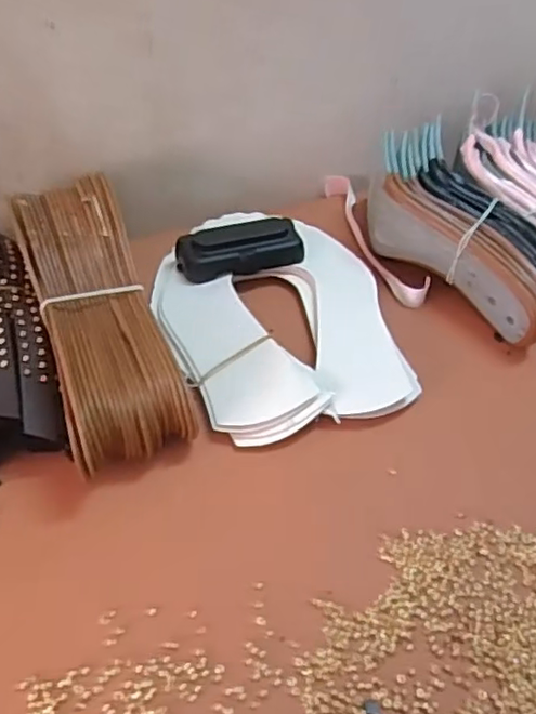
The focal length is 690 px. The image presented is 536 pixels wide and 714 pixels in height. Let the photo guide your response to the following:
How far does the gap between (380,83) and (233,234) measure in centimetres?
22.5

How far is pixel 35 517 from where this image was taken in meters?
0.435

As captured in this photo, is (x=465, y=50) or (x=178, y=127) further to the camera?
(x=465, y=50)

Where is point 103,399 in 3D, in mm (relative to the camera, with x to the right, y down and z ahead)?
(-102, 26, 430)

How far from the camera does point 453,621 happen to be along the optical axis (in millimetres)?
394

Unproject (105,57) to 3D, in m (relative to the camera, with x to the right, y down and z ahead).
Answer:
(-0.123, -0.227, 0.530)

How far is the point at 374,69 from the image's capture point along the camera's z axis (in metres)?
0.648

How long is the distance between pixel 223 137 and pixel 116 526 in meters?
0.367

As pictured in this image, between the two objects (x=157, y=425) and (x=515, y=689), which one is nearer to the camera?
(x=515, y=689)

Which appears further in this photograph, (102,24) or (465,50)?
(465,50)

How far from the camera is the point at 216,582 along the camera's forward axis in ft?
1.333

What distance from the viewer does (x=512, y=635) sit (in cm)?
38.9

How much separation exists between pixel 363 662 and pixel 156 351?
23.3 cm

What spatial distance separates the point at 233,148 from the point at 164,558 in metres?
0.387

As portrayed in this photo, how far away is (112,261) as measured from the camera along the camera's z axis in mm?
508

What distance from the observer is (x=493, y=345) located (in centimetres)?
56.5

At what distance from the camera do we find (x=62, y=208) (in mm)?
525

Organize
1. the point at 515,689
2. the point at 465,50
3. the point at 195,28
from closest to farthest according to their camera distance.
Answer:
the point at 515,689 < the point at 195,28 < the point at 465,50

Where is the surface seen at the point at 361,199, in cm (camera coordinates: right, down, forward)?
(9.4, -15.8, 69.0)

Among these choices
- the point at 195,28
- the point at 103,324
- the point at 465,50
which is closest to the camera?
the point at 103,324

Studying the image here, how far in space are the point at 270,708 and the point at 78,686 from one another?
0.101 meters

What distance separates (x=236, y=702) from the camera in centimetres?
36.2

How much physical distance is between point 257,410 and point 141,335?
0.311 ft
